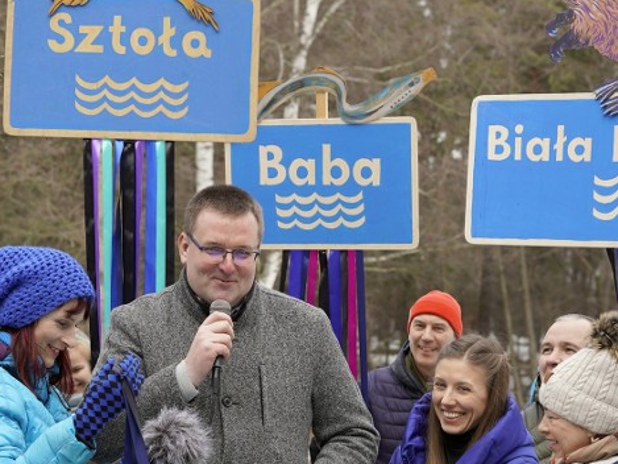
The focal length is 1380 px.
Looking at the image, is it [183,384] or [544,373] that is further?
[544,373]

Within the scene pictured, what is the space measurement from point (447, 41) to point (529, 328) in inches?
189

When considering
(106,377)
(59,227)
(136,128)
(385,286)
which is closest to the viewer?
(106,377)

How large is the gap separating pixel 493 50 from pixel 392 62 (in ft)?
4.57

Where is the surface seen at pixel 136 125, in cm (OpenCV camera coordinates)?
(-60, -37, 480)

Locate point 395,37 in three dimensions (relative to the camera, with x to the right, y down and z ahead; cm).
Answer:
(111, -249, 1780)

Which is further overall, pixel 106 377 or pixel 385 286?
pixel 385 286

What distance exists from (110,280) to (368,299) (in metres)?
15.0

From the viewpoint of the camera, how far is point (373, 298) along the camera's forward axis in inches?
791

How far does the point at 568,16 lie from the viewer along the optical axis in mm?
5357

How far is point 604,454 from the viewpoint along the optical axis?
3688mm

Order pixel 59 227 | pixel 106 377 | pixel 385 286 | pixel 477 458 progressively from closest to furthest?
pixel 106 377 < pixel 477 458 < pixel 59 227 < pixel 385 286

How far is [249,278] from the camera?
140 inches

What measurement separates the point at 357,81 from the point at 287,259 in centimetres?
1118

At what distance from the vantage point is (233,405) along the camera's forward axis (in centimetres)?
345

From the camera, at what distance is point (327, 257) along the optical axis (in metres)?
5.76

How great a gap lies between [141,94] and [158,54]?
0.15 metres

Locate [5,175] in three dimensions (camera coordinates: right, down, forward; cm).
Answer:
(-351, -65, 1590)

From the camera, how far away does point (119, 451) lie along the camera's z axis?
137 inches

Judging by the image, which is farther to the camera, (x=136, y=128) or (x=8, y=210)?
(x=8, y=210)

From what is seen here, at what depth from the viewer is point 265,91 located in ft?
19.2

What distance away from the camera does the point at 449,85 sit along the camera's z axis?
59.8ft

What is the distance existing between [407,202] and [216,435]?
7.79ft
